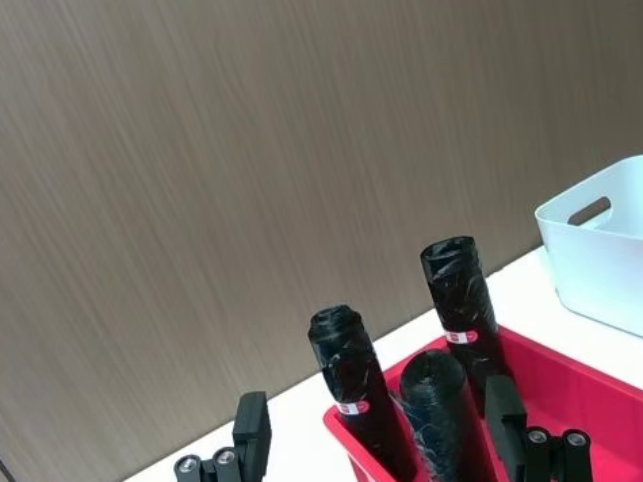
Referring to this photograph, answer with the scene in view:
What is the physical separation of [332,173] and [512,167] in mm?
257

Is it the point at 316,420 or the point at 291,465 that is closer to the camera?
the point at 291,465

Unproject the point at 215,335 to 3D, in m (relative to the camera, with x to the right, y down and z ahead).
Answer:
(-0.112, 0.101, 0.583)

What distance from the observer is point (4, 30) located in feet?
1.502

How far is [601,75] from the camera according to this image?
70.8 cm

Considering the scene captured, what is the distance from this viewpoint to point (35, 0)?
1.510 feet

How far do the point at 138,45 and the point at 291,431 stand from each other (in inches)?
16.11

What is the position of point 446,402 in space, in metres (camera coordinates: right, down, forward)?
(0.067, 0.087, 0.285)

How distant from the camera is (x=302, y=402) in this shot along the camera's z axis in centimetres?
60.3

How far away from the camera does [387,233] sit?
636mm

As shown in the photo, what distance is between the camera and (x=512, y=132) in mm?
673

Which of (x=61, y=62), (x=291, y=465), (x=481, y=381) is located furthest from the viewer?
(x=291, y=465)

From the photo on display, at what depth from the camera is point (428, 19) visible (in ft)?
1.950

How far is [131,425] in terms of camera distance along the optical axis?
1.867ft

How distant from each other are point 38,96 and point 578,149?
65.6 centimetres

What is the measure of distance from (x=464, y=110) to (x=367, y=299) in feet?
0.853

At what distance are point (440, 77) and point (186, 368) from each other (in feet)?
1.429

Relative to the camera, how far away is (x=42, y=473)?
21.44 inches

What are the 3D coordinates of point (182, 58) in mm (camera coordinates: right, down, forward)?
(-132, -174, 512)

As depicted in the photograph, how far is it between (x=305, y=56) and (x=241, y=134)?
0.106 metres

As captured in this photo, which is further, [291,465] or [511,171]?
[511,171]

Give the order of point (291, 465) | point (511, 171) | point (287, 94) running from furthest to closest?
point (511, 171)
point (287, 94)
point (291, 465)

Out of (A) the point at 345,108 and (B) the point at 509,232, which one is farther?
(B) the point at 509,232
